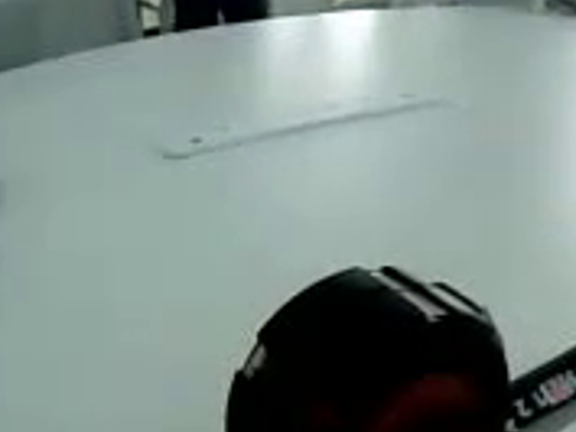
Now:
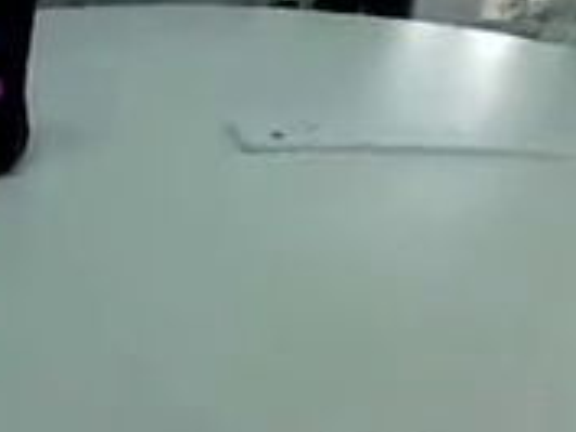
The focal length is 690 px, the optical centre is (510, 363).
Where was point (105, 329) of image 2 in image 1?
[111, 314]
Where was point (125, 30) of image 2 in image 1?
[24, 91]
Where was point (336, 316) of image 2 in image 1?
[291, 261]
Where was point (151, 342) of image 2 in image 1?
[152, 313]
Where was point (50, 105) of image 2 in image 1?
out of view
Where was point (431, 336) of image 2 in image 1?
[369, 257]
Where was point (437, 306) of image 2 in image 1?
[368, 236]
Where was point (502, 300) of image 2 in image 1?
[419, 220]
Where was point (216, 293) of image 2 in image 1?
[190, 268]
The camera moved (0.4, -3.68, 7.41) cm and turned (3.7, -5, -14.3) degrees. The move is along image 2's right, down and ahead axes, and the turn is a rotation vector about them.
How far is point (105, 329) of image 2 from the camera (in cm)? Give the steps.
Same point in image 1: (111, 314)
Lens distortion: too large to triangulate
Estimated depth ≈ 25.5 cm
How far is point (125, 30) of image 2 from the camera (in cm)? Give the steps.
Same point in image 1: (24, 91)
Lens distortion: too large to triangulate
Estimated depth ≈ 66.4 cm
